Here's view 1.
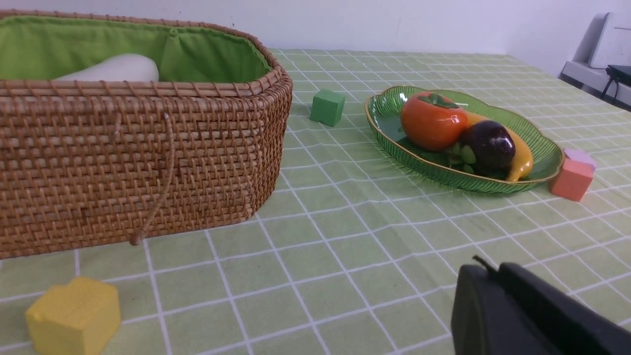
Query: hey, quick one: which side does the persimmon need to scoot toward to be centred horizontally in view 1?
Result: left
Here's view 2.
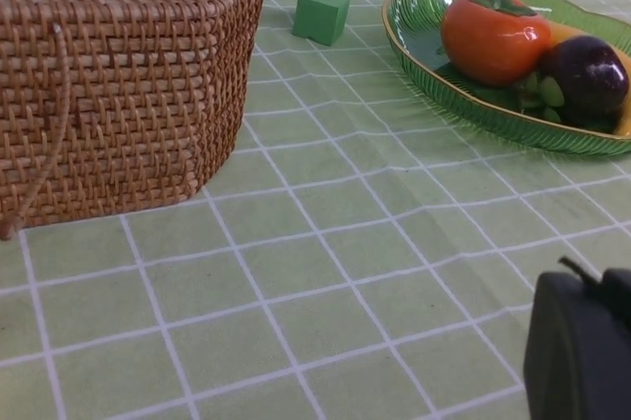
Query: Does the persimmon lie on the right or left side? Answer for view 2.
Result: right
